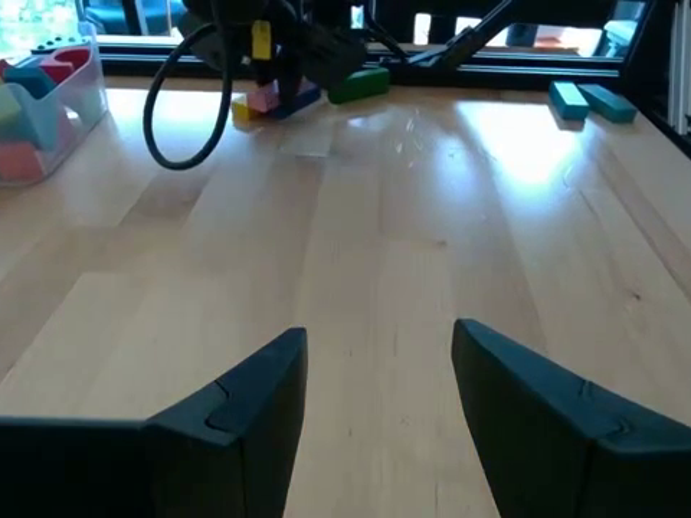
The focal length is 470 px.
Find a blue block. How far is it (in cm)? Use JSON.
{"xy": [611, 105], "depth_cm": 47.5}
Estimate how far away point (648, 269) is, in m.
0.30
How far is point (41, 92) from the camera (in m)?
0.39
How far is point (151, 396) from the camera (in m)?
0.23
